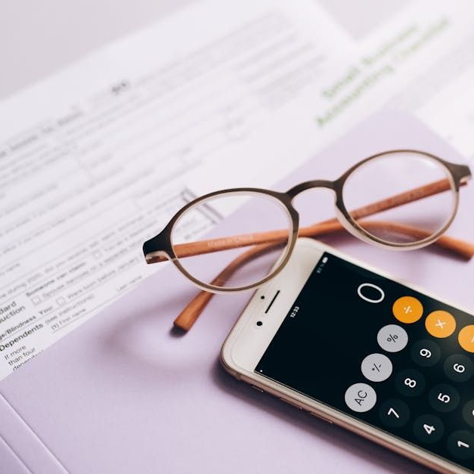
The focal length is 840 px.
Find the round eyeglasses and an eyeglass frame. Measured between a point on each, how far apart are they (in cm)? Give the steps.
Round eyeglasses: pixel (274, 229), depth ≈ 34.4 cm
Eyeglass frame: pixel (286, 198), depth ≈ 33.3 cm
Offset in the image plane ≈ 1.3 cm
Depth offset = 34.4 - 33.3 = 1.1 cm
Distance = √(offset in the image plane² + depth offset²) = √(1.3² + 1.1²) = 1.7 cm
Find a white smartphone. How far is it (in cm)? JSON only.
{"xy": [412, 370], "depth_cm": 30.8}
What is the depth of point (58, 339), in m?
0.328
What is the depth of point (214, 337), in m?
0.324
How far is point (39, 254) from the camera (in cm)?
34.6
